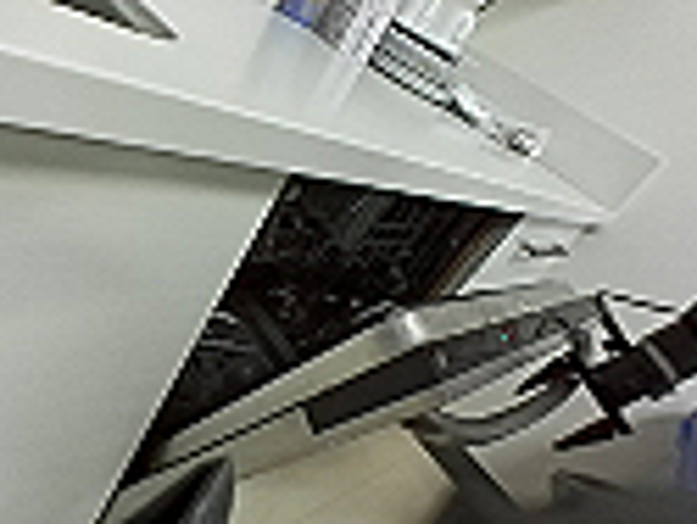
pixel (460, 58) z-depth: 120cm
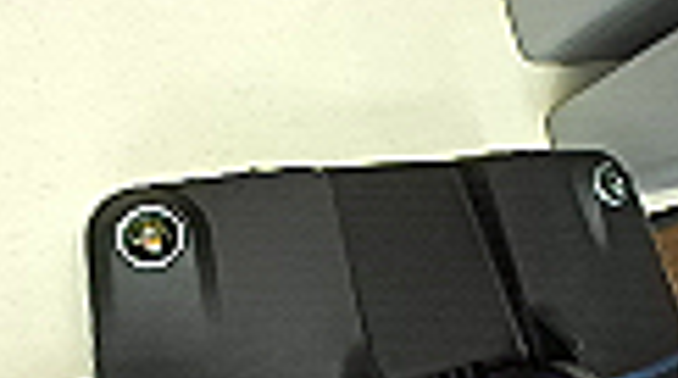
pixel (675, 141) z-depth: 70cm
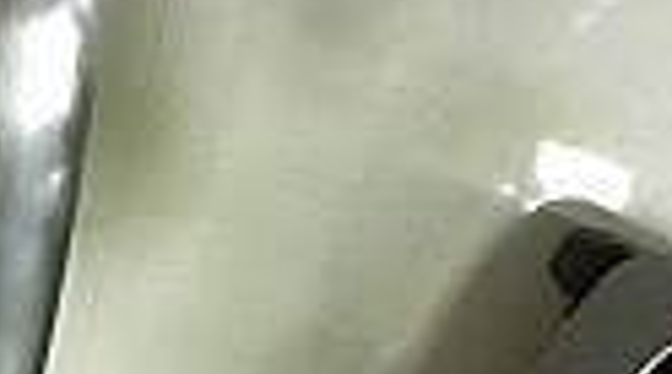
pixel (544, 89) z-depth: 59cm
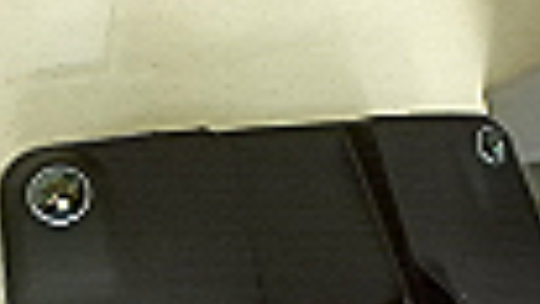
pixel (526, 107) z-depth: 100cm
